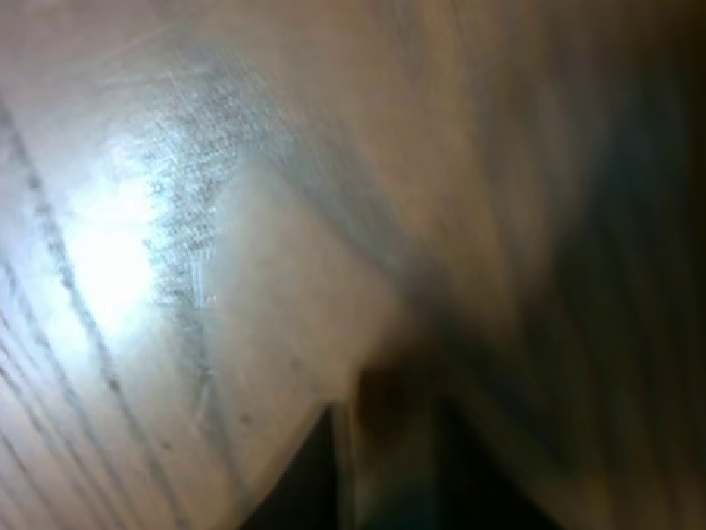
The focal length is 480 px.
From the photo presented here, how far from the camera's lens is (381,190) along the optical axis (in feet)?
0.31

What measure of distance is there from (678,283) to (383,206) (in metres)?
0.07

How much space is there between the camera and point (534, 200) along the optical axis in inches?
3.73

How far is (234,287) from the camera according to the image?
0.10 meters

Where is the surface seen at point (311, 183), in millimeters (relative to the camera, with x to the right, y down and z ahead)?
(-8, -16, 95)

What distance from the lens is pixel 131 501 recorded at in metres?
0.11

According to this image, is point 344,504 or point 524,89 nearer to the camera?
point 524,89

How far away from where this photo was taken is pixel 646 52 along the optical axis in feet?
0.29

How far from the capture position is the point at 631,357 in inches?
4.00

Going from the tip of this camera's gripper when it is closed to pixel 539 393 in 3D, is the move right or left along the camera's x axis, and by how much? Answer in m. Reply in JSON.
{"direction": "right", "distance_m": 0.037}

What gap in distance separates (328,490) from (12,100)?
0.09 m

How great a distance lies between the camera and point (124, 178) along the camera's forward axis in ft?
0.32

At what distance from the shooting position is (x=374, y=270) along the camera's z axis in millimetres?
99

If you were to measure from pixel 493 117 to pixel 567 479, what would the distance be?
8.4 cm

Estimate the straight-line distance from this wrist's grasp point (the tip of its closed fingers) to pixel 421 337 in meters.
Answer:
0.02

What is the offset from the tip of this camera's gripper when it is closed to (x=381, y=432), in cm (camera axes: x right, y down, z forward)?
(0.2, 0.3, 1.2)

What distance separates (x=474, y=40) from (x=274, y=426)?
0.295ft

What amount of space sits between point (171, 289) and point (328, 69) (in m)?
0.06

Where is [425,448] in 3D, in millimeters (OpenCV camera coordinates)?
(17, 41, 107)

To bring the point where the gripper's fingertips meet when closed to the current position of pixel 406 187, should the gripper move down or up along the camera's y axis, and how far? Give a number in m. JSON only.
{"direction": "up", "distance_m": 0.050}

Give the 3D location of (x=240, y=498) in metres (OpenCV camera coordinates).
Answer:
(-0.026, 0.054, 0.111)

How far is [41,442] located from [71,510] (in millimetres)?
18

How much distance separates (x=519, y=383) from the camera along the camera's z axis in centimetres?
10.3
